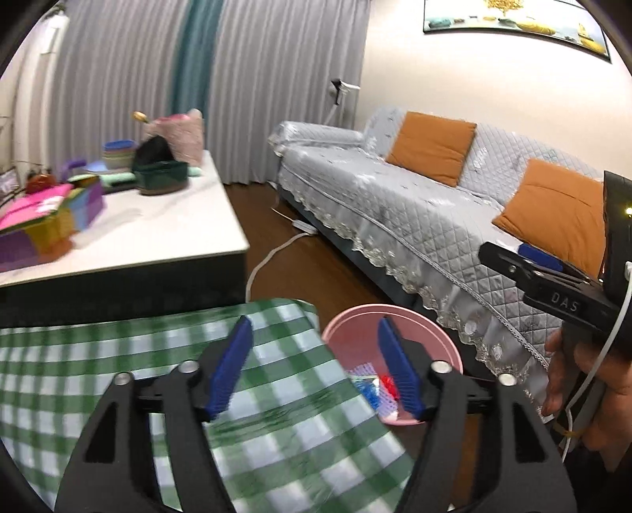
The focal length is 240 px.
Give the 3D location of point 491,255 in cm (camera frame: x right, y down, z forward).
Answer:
(12.9, -0.1, 14.5)

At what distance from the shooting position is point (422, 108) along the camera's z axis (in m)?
1.374

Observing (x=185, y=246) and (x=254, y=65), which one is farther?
(x=254, y=65)

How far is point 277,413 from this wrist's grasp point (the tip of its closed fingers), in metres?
0.169

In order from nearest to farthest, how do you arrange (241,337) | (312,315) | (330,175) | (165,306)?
1. (241,337)
2. (165,306)
3. (312,315)
4. (330,175)

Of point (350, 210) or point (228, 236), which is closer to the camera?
point (228, 236)

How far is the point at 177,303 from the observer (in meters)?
0.305

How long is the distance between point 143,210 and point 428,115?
1.498 metres

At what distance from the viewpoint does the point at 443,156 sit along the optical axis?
1.103 metres

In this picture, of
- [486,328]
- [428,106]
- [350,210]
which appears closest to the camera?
[486,328]

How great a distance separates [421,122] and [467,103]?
0.353m

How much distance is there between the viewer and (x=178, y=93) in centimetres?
134.5

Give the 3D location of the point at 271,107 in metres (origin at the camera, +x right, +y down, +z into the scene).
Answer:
(-0.393, -1.324, 1.824)

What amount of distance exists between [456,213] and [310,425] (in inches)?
26.31

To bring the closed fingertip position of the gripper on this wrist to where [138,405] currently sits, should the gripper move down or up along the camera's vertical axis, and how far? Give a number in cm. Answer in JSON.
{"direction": "down", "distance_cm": 1.6}

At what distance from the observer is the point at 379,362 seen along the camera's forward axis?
0.509 meters

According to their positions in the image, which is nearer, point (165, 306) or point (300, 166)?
point (165, 306)

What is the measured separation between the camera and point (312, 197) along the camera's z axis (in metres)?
1.248

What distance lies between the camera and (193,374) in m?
0.071

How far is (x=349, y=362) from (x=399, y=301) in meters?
0.381

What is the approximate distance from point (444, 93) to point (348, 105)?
3.595 ft

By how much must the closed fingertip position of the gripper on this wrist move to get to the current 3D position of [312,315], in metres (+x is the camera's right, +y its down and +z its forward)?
(-0.006, 0.063, 0.272)

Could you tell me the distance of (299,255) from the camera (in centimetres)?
113.6

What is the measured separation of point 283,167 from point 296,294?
1036 mm

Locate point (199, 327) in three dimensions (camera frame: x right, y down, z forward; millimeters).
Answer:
(-167, 100, 309)

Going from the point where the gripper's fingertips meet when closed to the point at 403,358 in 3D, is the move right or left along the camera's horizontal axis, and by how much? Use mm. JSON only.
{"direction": "right", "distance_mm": 36}

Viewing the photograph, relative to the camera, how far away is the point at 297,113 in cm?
195.5
